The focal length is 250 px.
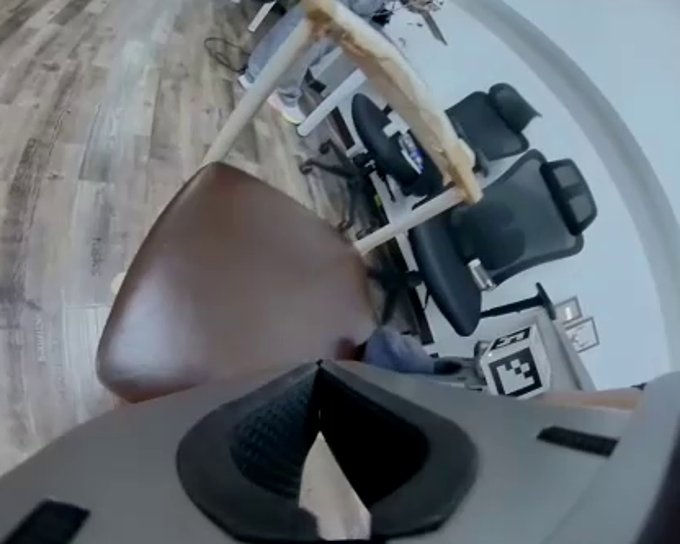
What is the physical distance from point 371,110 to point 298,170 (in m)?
0.49

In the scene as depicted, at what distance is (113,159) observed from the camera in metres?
0.51

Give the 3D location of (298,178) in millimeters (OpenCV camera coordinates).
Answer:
(-206, -468, 1166)

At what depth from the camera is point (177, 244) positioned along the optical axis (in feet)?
0.79

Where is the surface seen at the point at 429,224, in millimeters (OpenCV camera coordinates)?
(342, -177, 910)

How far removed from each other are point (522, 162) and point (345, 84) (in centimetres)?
97.2

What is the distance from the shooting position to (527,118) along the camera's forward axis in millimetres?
955

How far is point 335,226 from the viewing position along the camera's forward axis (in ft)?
4.16

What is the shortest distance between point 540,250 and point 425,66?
4.486 ft

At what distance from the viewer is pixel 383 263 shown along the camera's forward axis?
1.36 m

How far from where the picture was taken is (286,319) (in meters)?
0.32

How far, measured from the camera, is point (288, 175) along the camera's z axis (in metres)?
1.12

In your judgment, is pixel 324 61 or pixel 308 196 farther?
pixel 324 61

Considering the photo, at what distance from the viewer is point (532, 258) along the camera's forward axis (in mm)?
1006

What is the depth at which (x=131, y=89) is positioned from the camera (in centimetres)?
58.1

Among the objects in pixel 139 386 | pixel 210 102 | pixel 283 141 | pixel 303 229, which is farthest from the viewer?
pixel 283 141

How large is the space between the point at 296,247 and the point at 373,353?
201 mm

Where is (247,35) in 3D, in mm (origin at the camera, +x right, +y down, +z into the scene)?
(-695, -1864, 1344)

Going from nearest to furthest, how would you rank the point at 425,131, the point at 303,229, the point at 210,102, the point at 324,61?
the point at 425,131 → the point at 303,229 → the point at 210,102 → the point at 324,61

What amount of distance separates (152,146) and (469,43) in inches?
73.98

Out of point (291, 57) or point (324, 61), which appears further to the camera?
point (324, 61)

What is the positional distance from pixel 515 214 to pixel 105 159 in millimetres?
1599

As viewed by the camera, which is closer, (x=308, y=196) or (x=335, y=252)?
(x=335, y=252)
